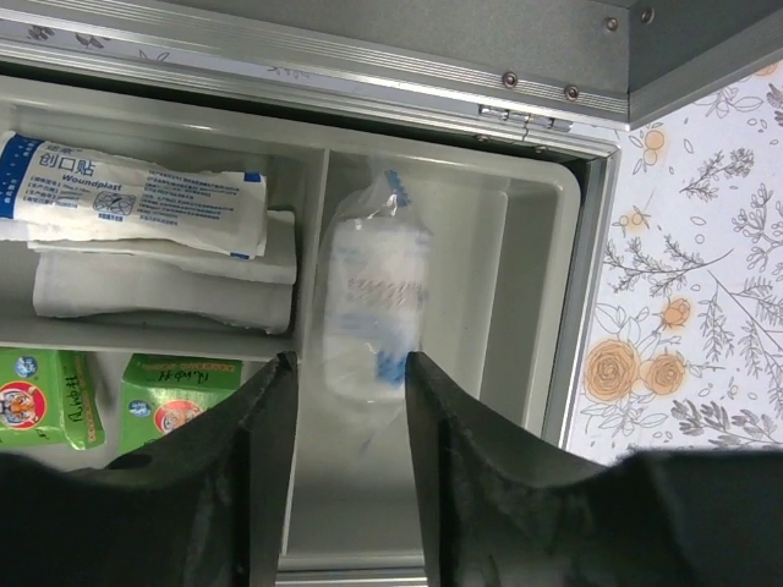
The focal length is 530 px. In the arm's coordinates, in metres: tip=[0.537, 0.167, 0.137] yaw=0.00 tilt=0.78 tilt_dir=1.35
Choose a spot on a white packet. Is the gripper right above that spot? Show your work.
White packet: at (55, 184)
Spot straight below the gripper: (334, 345)
Offset right in the picture ≈ -0.084 m
Offset up in the picture ≈ 0.052 m
Picture right, in the arm's axes = (cos(yaw), sin(yaw)) = (cos(0.00), sin(0.00)) = (1.000, 0.000)
Picture up, in the arm's axes = (-sin(yaw), cos(yaw)) = (0.000, 1.000)
Move = offset right × picture right + offset up × picture up = -0.084 × (1.000, 0.000) + 0.052 × (0.000, 1.000) = (-0.084, 0.052) m
Goal = tip + move = (0.537, 0.167) + (-0.084, 0.052) = (0.453, 0.219) m
Distance to move = √((-0.084)² + 0.052²) = 0.099 m
Lined up (within 0.02 m)? 0.099 ≥ 0.02, so no
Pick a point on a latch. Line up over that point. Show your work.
Latch: at (530, 121)
Spot straight below the gripper: (334, 345)
Offset right in the picture ≈ 0.060 m
Offset up in the picture ≈ 0.071 m
Picture right, in the arm's axes = (cos(yaw), sin(yaw)) = (cos(0.00), sin(0.00)) = (1.000, 0.000)
Picture up, in the arm's axes = (-sin(yaw), cos(yaw)) = (0.000, 1.000)
Move = offset right × picture right + offset up × picture up = 0.060 × (1.000, 0.000) + 0.071 × (0.000, 1.000) = (0.060, 0.071) m
Goal = tip + move = (0.537, 0.167) + (0.060, 0.071) = (0.597, 0.238) m
Distance to move = √(0.060² + 0.071²) = 0.093 m
Already lined up (within 0.02 m)? 0.093 ≥ 0.02, so no
